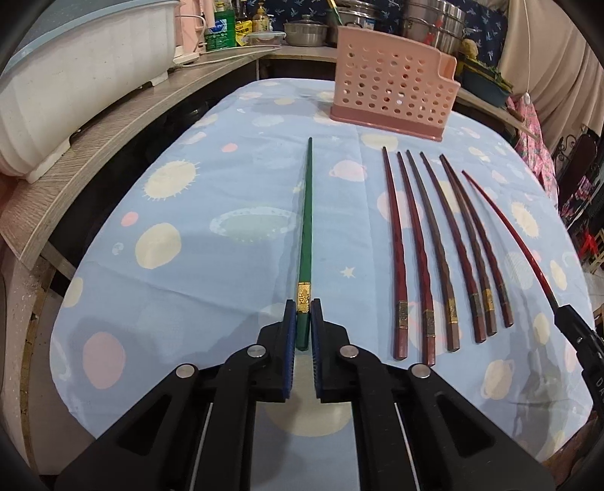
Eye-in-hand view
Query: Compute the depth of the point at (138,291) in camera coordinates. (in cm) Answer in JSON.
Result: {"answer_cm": 14.5}
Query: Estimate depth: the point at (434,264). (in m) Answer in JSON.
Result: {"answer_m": 0.166}
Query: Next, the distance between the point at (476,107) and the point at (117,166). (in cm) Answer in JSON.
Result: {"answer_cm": 119.3}
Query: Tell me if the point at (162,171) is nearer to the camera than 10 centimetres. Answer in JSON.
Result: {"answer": false}
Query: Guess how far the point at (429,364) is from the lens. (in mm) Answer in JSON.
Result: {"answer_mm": 120}
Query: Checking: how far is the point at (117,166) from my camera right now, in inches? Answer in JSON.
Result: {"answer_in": 18.0}
